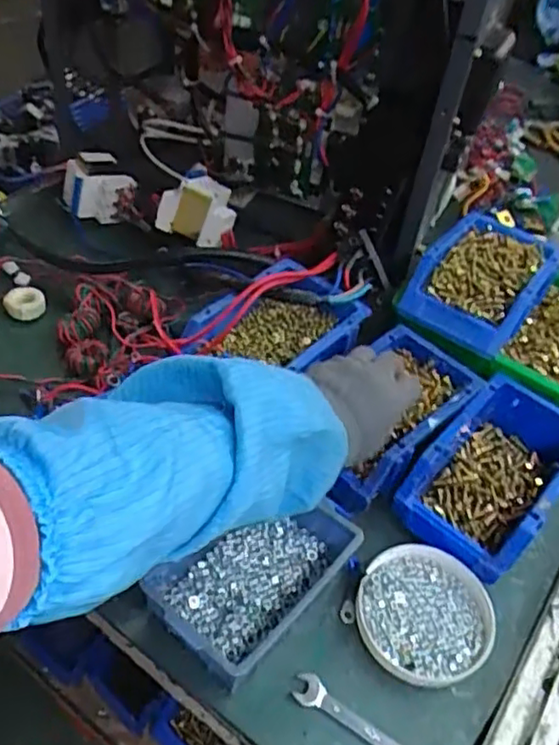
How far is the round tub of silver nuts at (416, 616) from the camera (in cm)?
50.3
